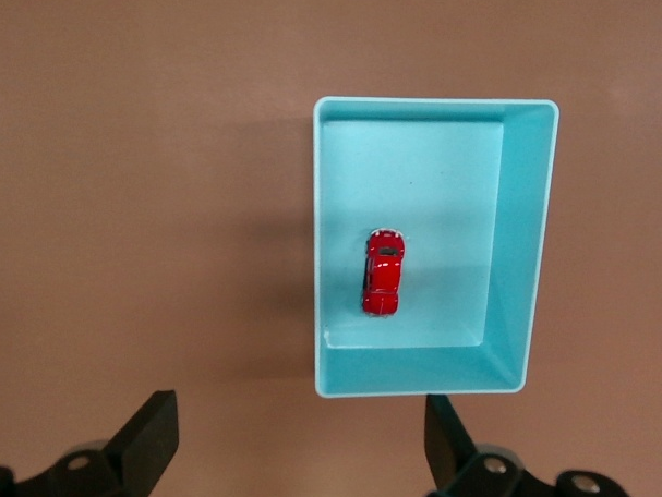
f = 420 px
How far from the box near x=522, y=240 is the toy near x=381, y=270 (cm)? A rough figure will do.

16 cm

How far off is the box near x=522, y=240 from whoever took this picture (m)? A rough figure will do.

0.47 m

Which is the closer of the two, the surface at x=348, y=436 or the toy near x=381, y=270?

The toy near x=381, y=270

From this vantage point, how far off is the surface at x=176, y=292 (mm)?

536 mm

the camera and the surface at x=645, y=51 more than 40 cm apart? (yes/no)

Yes

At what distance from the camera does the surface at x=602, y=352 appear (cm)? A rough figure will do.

58 cm

